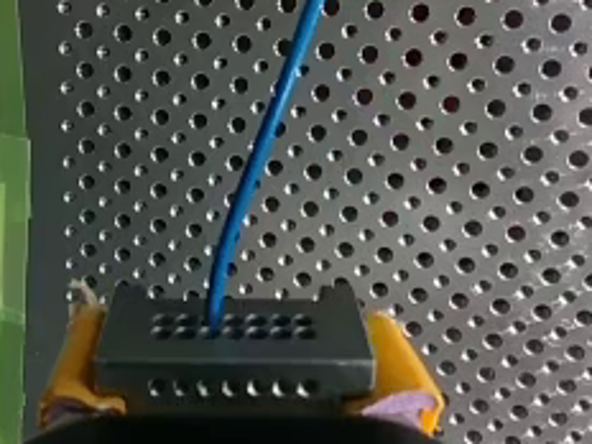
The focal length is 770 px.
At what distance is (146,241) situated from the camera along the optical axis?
413mm

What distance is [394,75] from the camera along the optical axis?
0.37 meters

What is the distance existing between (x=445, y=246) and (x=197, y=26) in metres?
0.17

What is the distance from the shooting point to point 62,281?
0.43m

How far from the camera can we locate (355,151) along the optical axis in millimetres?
382

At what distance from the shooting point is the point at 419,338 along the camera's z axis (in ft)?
1.36

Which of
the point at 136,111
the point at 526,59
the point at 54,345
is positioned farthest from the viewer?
the point at 54,345

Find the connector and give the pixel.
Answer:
(236, 340)

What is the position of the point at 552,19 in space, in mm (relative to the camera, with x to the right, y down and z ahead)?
(112, -90, 353)

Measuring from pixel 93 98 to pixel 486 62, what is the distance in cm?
19.2

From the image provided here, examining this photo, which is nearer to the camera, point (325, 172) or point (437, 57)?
point (437, 57)

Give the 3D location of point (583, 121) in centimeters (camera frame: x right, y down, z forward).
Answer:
(13.1, -4.6, 36.8)

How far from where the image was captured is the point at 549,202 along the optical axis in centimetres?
38.1

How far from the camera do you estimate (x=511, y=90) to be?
0.36m

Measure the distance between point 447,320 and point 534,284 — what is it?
4.6 centimetres

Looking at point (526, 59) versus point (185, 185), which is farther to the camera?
point (185, 185)

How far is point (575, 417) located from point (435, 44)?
8.29 inches

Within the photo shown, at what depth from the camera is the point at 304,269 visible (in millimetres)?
408
